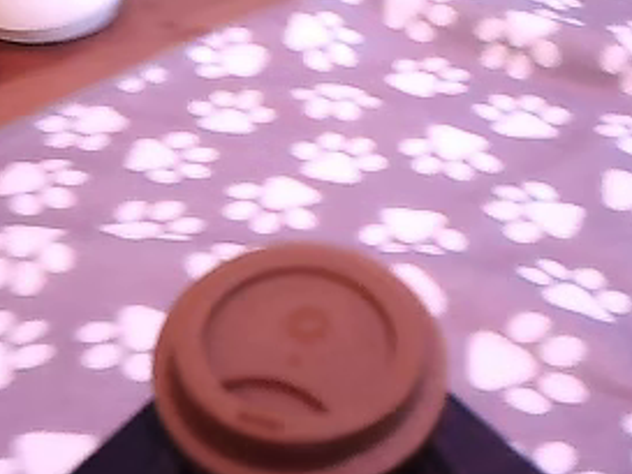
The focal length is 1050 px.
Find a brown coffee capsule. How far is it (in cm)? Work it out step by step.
Location: (299, 371)
Opposite edges: (153, 372), (445, 372)
Apparent size = 445 - 153 = 292 px
True size ≈ 3.0 cm
Distance = focal length · true size / apparent size = 1050 · 3.0 / 292 = 10.8 cm
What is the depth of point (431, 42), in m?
0.45
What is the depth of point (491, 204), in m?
0.36
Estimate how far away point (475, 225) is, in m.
0.35
